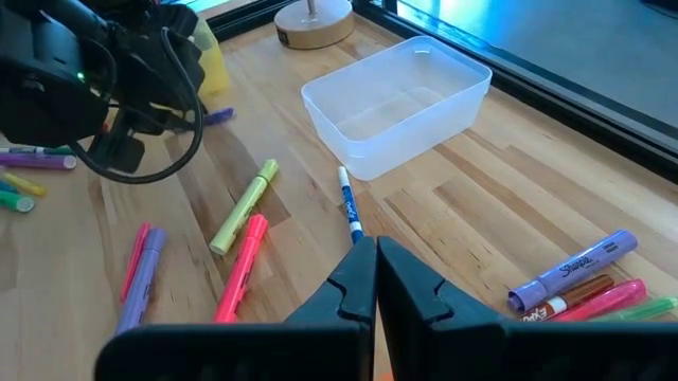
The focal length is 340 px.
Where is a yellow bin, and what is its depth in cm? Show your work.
Position in the image: (215, 83)
Opposite edges: (208, 27), (214, 92)
Size in pixels = sqrt((214 - 208)^2 + (92 - 27)^2) = 65 px
Real size ≈ 9.7 cm
Distance from the camera = focal length * real size / size in pixels = 340 * 9.7 / 65 = 50.7 cm
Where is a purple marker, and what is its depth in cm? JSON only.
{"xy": [608, 250], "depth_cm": 27.9}
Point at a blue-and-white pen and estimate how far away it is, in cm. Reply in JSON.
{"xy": [350, 202], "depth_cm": 35.0}
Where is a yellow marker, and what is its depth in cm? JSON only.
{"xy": [219, 245], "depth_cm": 32.8}
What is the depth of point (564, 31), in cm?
217.0
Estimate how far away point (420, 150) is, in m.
0.386
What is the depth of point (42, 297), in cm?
33.1
